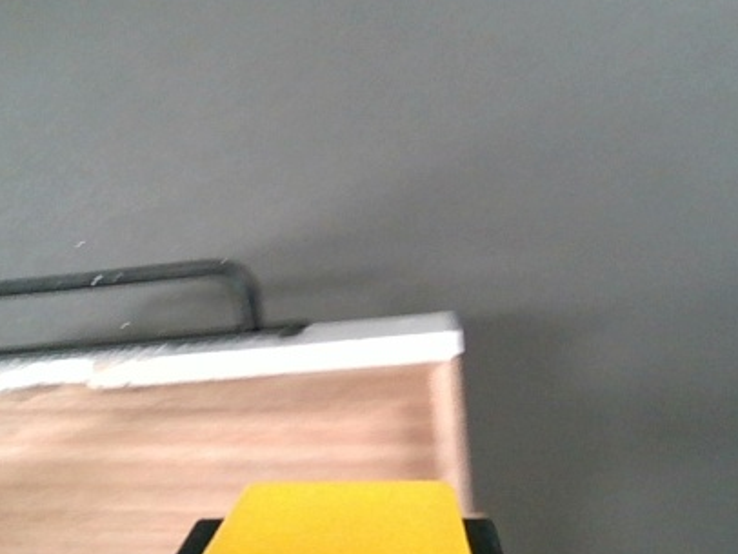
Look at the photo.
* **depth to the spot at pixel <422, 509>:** 0.14 m
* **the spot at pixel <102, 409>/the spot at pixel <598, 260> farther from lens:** the spot at pixel <598, 260>
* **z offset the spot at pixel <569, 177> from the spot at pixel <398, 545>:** 0.30 m
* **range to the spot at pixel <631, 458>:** 0.43 m
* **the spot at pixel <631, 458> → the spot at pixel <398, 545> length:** 0.36 m
